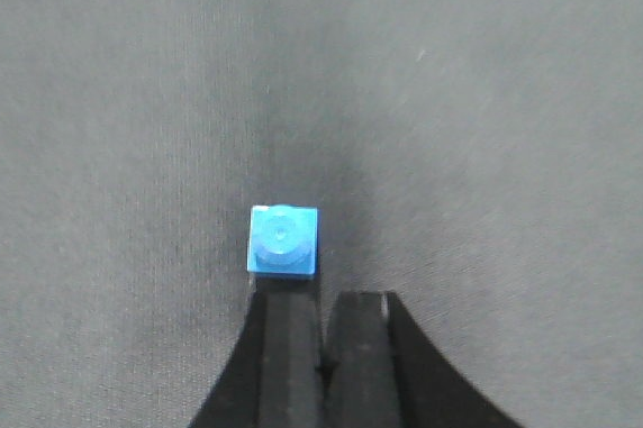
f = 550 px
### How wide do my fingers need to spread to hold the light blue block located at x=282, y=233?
I'd say 3.0 cm.

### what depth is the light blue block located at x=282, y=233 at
Close to 24.7 cm.

